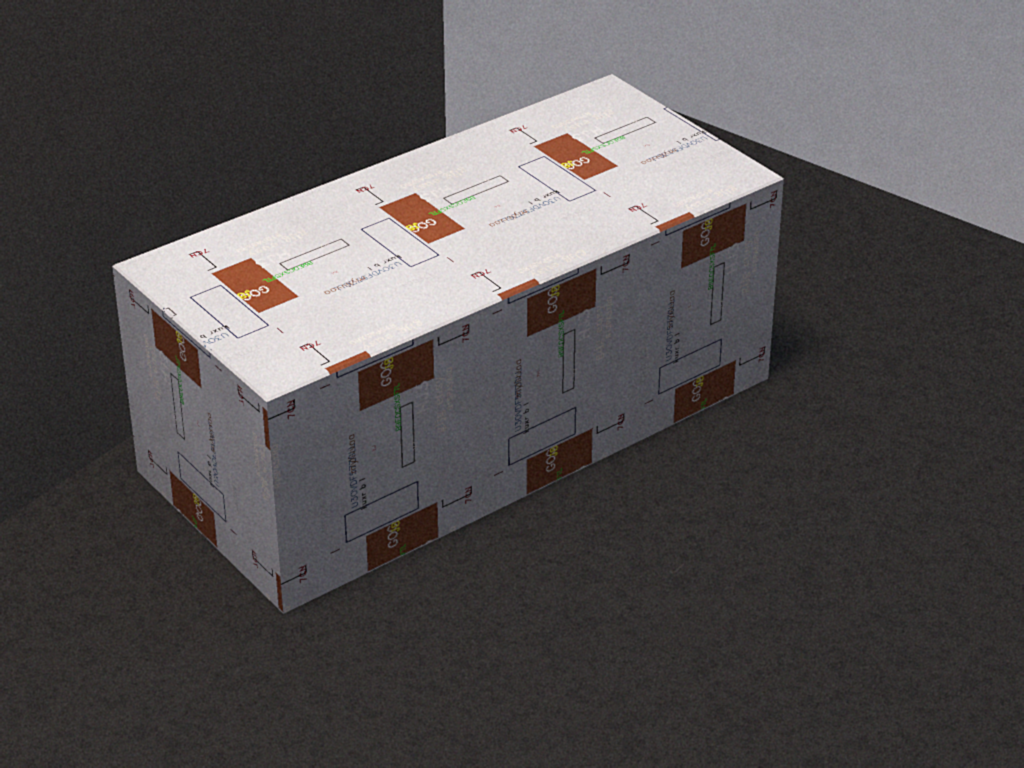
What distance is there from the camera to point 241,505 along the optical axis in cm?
82.3

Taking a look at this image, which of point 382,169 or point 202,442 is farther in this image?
point 382,169

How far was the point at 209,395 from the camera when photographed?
31.91 inches

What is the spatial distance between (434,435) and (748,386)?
160mm

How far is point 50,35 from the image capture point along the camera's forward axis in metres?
0.99

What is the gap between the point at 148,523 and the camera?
0.87 meters

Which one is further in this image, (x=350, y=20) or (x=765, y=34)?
(x=765, y=34)

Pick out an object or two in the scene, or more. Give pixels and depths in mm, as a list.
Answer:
- box (446, 332): 811 mm

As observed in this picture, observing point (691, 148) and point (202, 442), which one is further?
point (691, 148)

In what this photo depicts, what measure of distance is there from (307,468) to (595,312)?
127mm

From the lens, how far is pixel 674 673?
2.642 ft

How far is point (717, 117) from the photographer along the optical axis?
2.64m

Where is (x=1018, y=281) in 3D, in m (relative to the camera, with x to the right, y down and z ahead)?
(0.215, -0.044, 0.999)

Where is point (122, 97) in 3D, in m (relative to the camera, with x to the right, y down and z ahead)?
(-0.172, -0.126, 1.036)

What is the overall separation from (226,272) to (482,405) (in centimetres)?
10.3

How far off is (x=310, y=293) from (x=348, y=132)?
1.199 feet

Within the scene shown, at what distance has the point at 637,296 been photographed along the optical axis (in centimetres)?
86.6

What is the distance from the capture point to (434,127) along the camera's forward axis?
1.23 meters
